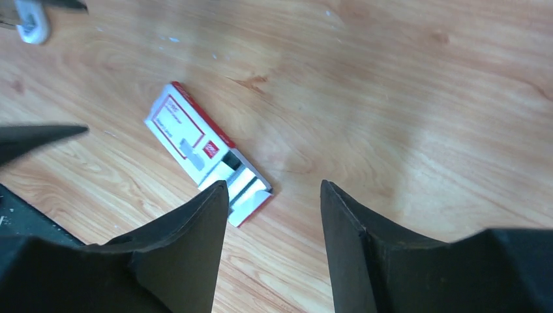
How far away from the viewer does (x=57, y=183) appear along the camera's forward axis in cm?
27.7

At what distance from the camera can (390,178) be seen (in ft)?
0.55

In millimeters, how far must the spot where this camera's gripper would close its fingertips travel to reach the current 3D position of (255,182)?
39

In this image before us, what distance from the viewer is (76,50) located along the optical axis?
24.7 centimetres

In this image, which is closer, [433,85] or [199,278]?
[199,278]

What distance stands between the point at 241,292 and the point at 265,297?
20 mm

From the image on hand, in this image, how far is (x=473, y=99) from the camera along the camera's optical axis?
147 millimetres

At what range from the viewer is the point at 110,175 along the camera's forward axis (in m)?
0.25

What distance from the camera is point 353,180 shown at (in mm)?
174

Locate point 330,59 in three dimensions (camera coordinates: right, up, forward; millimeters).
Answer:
(35, 59, 171)

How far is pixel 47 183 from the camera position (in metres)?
0.28

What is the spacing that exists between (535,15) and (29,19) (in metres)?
0.37

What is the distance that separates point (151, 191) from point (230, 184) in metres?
0.08

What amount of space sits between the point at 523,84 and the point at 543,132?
0.084ft

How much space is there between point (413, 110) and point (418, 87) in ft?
0.04

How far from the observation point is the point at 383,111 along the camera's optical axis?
163mm

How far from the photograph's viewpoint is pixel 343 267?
96mm

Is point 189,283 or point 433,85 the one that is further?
point 433,85

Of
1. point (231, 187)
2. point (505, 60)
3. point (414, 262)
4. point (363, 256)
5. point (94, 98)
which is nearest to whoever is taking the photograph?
point (414, 262)

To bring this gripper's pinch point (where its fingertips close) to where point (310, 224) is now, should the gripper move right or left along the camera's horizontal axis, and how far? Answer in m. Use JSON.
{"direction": "right", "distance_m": 0.031}

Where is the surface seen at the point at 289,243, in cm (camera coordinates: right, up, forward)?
(1.1, -6.2, 19.4)

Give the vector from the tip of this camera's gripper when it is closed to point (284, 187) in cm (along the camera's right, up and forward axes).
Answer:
(1.3, -0.4, 4.2)

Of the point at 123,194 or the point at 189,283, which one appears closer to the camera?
the point at 189,283

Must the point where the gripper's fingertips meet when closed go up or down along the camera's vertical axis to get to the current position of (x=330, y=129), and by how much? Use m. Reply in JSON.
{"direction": "up", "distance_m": 0.034}

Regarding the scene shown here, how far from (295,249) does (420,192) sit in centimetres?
8.9

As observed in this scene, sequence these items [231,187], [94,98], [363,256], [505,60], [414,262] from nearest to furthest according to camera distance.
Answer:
[414,262], [363,256], [505,60], [231,187], [94,98]

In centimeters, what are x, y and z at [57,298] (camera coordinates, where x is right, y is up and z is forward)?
(-3.1, -2.1, 4.0)
